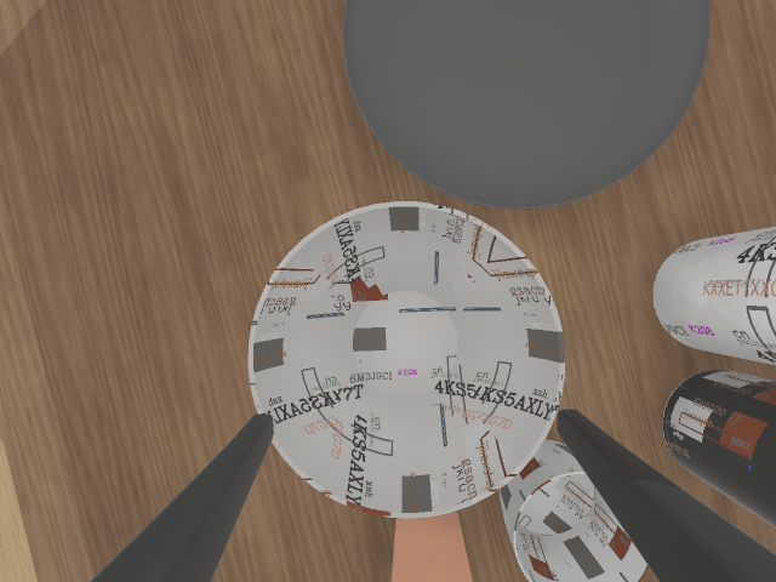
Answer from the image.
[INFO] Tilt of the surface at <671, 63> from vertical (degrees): 70°
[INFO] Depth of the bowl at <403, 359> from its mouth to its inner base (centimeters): 6.6 cm
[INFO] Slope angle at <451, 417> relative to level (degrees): 51°
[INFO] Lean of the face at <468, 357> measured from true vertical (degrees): 43°
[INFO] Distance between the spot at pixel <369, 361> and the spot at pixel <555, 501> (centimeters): 15.7 cm
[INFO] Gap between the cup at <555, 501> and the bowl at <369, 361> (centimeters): 1.8 cm
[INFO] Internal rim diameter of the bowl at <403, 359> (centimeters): 16.1 cm
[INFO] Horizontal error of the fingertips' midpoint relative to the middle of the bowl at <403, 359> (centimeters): 1.2 cm
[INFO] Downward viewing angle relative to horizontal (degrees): 87°
